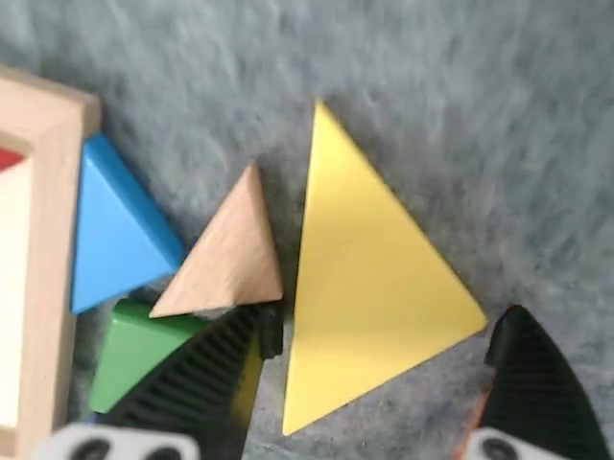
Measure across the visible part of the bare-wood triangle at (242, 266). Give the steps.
True size ≈ 2.4 cm
Edges: (198, 237), (282, 292)
Size in the image = √((282 − 198)² + (292 − 237)²) = 100 px
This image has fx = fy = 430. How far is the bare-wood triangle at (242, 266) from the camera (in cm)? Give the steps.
Distance from the camera = focal length × true size ÷ size in the image = 430 × 2.4 ÷ 100 = 10.3 cm
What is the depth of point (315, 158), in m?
0.093
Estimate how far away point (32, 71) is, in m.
0.093
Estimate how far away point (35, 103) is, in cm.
8.7
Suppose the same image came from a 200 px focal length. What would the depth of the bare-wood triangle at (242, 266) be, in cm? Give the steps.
Distance from the camera = focal length × true size ÷ size in the image = 200 × 2.4 ÷ 100 = 4.8 cm
